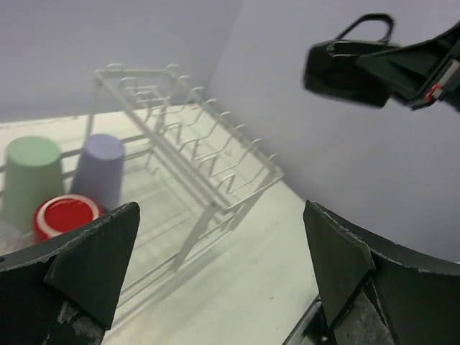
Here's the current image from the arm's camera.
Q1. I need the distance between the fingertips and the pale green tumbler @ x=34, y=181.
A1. 0.335 m

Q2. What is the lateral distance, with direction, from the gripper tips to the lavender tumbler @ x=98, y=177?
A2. Left: 0.199 m

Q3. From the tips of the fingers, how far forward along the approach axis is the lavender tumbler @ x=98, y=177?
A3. 0.202 m

